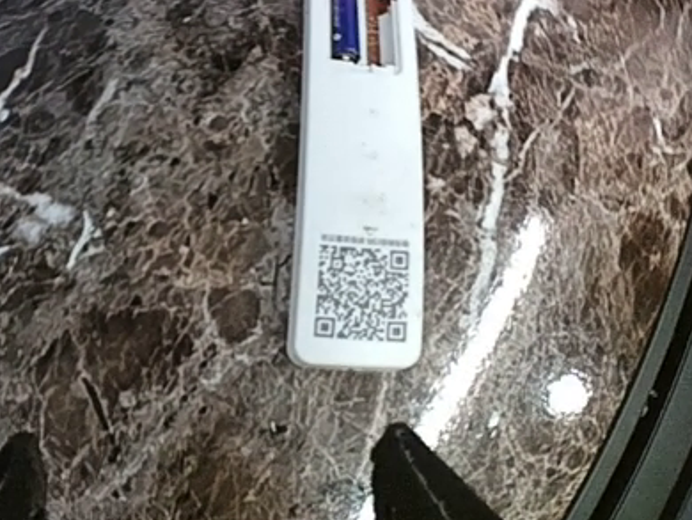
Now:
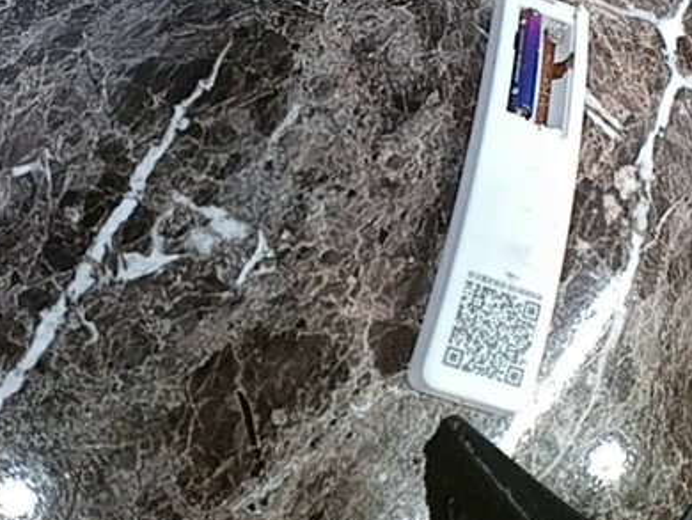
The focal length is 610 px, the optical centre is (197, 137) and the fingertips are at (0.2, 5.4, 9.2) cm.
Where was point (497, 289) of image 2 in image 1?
[356, 246]
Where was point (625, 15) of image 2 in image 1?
out of view
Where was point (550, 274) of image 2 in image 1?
[413, 218]
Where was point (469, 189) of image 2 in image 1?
[306, 144]
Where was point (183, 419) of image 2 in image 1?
[33, 412]
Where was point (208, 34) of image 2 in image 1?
[23, 23]
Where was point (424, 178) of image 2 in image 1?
[252, 135]
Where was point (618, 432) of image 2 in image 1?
[505, 374]
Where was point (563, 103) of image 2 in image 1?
[392, 38]
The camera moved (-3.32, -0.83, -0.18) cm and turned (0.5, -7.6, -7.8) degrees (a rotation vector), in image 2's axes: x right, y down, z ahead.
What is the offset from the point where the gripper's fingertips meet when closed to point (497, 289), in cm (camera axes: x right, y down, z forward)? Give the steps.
Same point in image 1: (356, 246)
Lens distortion: too large to triangulate
Depth by eye ~ 15.7 cm
Right of the camera ~ 8.6 cm
Down from the camera ~ 4.4 cm
Offset = (right, down, depth) - fingertips = (8.6, 4.4, 15.7) - (0.2, 5.4, 9.2) = (8.4, -1.0, 6.5) cm
Would closing now pinch that exact spot? no
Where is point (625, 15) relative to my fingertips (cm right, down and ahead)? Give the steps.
Same point in image 1: out of view, so can't triangulate
Depth by eye ~ 21.4 cm
Right of the camera ~ 18.4 cm
Down from the camera ~ -5.3 cm
Offset = (right, down, depth) - fingertips = (18.4, -5.3, 21.4) - (0.2, 5.4, 9.2) = (18.2, -10.7, 12.2) cm
Would closing now pinch that exact spot? no
